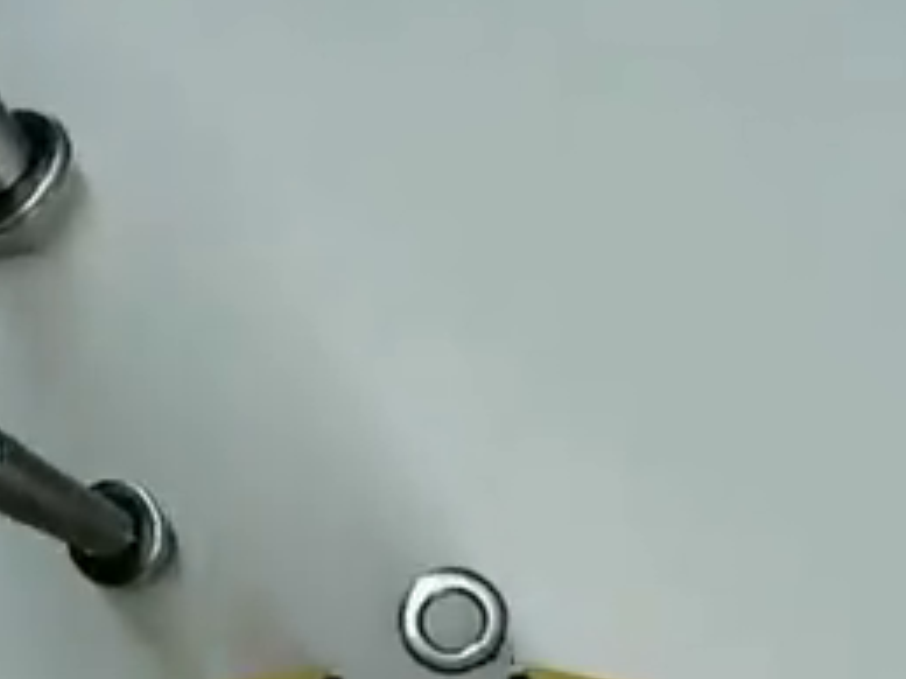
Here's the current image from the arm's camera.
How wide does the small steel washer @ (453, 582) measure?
The physical width of the small steel washer @ (453, 582) comes out to 0.8 in.
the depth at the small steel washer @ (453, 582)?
From the viewpoint of this photo, the small steel washer @ (453, 582) is 5.1 in away.
